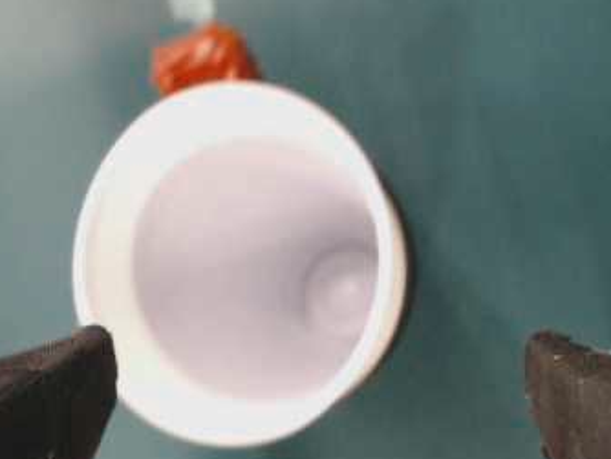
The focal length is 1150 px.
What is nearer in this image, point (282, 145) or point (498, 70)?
point (282, 145)

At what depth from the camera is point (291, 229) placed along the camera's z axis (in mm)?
302

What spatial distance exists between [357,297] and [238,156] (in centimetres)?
7.2

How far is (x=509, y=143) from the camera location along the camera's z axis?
0.331m

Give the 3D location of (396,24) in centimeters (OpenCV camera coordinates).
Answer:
(2.6, -5.9, 33.6)

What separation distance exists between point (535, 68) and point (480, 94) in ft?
0.056

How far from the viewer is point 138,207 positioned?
0.272 metres

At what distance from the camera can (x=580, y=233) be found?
327mm

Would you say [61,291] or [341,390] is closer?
[341,390]

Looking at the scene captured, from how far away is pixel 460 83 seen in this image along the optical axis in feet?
1.094

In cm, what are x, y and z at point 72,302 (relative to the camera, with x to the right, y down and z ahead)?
(-6.9, 2.2, 34.2)

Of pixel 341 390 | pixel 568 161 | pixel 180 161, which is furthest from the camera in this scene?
pixel 568 161

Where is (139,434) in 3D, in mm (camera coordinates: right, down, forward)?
(-49, 61, 338)

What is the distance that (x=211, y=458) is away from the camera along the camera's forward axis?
335mm

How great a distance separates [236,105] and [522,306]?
11.5 cm

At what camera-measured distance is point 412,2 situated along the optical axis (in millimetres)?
336

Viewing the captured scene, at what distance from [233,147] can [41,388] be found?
0.175m

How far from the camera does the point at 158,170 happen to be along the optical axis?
271mm

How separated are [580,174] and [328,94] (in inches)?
2.99

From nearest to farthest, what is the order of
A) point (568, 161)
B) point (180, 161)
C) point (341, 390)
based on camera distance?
point (341, 390) → point (180, 161) → point (568, 161)

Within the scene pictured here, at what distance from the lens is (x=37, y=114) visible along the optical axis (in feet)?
1.137

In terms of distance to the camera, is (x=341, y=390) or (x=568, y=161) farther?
(x=568, y=161)

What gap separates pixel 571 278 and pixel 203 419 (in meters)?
0.126
